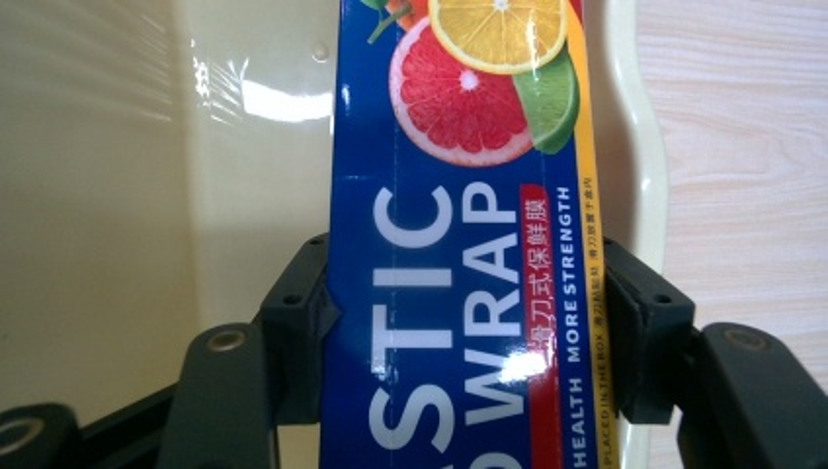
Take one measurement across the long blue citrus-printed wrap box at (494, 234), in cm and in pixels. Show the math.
True span ~ 5.3 cm
Edge pixels: (331, 234), (600, 234)
Apparent span = 600 - 331 = 269 px
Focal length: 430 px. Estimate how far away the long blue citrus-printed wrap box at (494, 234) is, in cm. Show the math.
Depth = focal length * true span / apparent span = 430 * 5.3 / 269 = 8.5 cm
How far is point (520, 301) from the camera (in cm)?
8.0
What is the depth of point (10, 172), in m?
0.11
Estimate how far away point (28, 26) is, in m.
0.12
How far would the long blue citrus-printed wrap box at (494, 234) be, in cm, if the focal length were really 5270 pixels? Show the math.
Depth = focal length * true span / apparent span = 5270 * 5.3 / 269 = 103.8 cm
